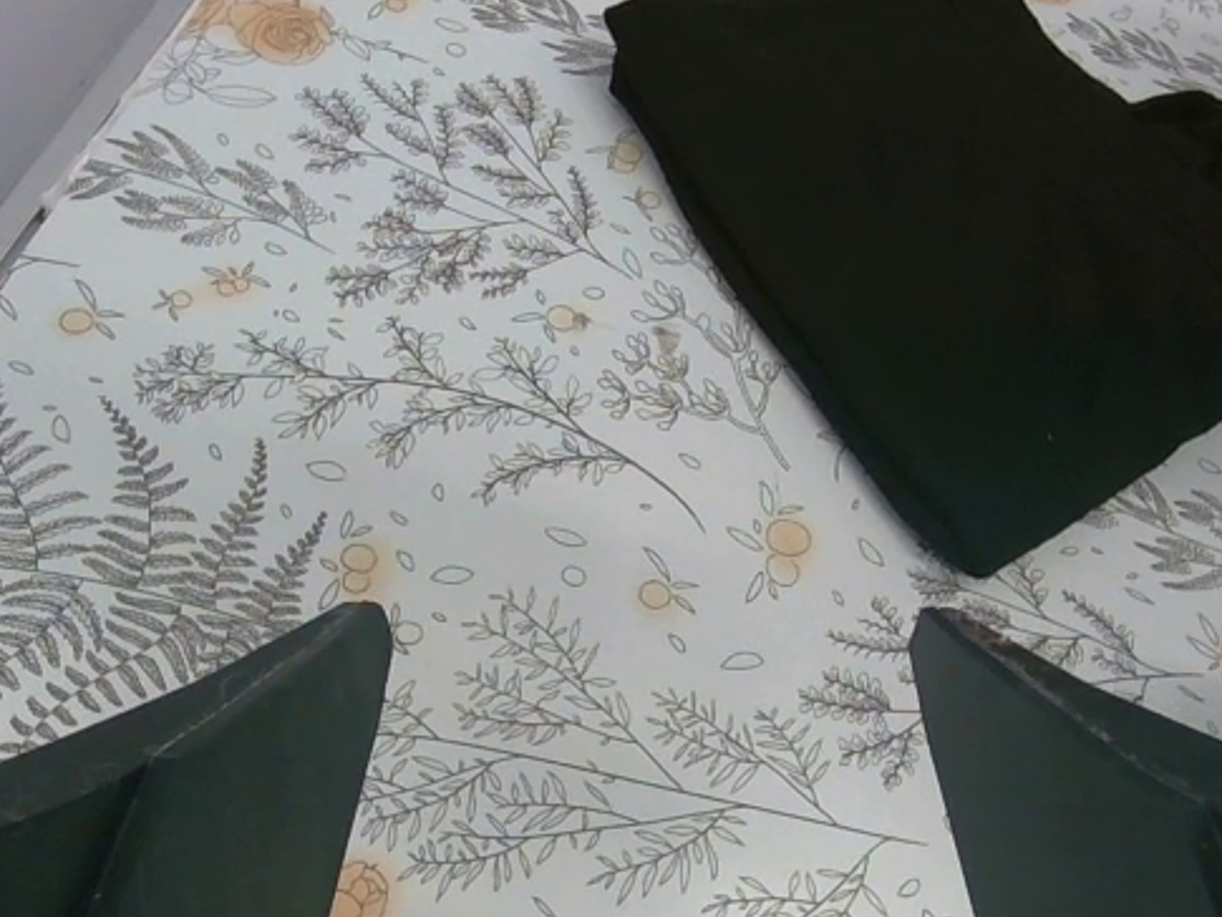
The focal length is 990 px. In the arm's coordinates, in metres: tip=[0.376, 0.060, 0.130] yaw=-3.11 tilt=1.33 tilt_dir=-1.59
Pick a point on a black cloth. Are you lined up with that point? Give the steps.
Black cloth: at (1021, 275)
Going straight down, the gripper lands at: (575, 770)
Offset right in the image ≈ 0.129 m
Offset up in the image ≈ 0.149 m
Image right, in the arm's axes = (cos(yaw), sin(yaw)) = (cos(-3.11), sin(-3.11)) = (-1.000, -0.032)
Image up, in the arm's axes = (-sin(yaw), cos(yaw)) = (0.032, -1.000)
Move = offset right * image right + offset up * image up = 0.129 * (-1.000, -0.032) + 0.149 * (0.032, -1.000) = (-0.124, -0.153) m
New position = tip + move = (0.376, 0.060) + (-0.124, -0.153) = (0.252, -0.093) m
Distance to move = sqrt((-0.124)^2 + (-0.153)^2) = 0.197 m
Lined up (within 0.02 m)? 0.197 >= 0.02, so no
